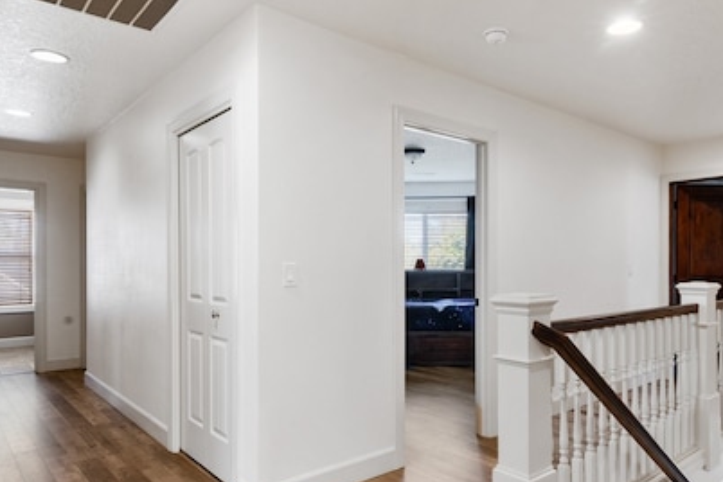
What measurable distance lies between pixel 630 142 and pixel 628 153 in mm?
116

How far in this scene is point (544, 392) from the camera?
2.01 meters

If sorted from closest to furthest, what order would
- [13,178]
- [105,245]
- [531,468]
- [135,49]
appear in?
[531,468], [135,49], [105,245], [13,178]

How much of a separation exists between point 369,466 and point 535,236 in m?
2.15

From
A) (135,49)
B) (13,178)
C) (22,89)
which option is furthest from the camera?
(13,178)

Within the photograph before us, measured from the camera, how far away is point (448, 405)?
179 inches

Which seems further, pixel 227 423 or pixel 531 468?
pixel 227 423

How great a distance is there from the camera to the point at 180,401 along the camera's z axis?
3.45 m

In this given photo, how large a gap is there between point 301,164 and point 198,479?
6.03ft

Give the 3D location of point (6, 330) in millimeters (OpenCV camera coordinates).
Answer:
(-5630, 1479, 9157)

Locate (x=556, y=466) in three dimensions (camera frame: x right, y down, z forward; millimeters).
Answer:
(847, 978, 2128)

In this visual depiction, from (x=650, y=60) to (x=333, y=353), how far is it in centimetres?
259

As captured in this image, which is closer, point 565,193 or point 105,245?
point 565,193

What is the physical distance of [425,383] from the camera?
5447mm

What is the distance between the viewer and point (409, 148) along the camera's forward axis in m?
5.91

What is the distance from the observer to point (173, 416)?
11.4 ft

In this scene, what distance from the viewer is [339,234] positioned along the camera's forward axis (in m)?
2.90

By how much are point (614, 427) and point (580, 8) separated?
205 cm

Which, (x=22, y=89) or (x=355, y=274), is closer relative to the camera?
(x=355, y=274)

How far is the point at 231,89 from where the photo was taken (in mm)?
2908

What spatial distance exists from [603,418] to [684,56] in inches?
88.4

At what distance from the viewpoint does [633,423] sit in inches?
81.8

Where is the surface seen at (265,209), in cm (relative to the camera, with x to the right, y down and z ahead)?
(-45, -14, 265)
